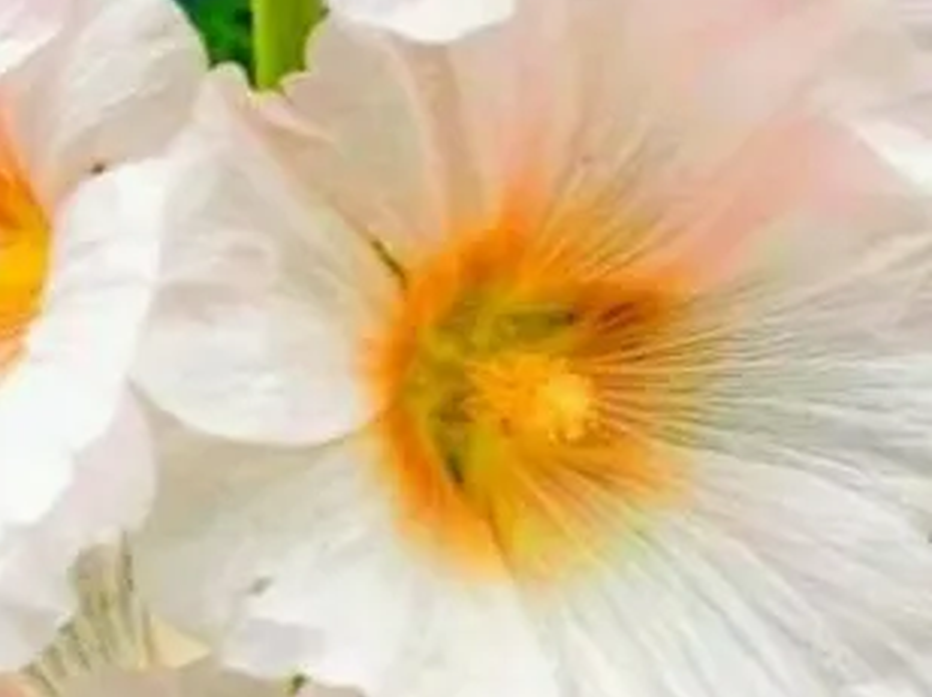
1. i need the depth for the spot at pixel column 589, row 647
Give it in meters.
0.447
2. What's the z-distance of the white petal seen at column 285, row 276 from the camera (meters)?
0.432
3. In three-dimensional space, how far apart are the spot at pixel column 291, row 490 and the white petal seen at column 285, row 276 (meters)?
0.021
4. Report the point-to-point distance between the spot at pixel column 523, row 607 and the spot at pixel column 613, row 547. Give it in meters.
0.016
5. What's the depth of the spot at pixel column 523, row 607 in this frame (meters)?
0.447
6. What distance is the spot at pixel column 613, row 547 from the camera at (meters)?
0.458
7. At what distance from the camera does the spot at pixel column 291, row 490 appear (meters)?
0.433
